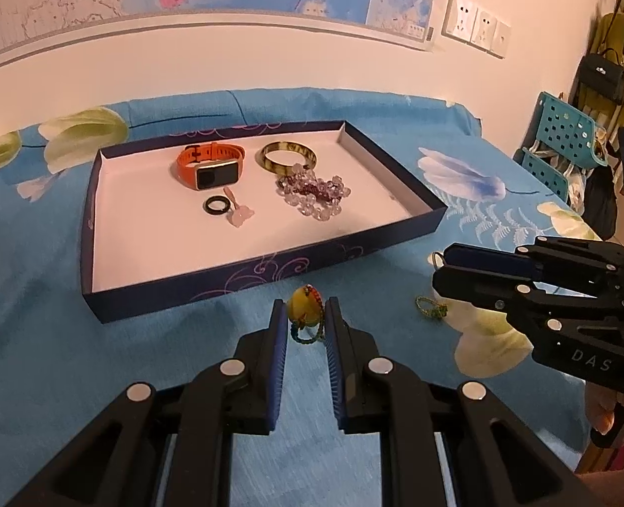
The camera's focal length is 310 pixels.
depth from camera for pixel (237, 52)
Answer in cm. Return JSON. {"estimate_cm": 32.4}
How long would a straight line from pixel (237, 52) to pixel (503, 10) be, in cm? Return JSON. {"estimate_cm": 60.4}
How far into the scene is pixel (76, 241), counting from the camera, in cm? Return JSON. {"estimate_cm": 19.5}
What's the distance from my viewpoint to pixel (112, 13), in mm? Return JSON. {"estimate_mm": 210}
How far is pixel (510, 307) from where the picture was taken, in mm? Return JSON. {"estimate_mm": 124}
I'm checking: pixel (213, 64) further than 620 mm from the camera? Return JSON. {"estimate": false}
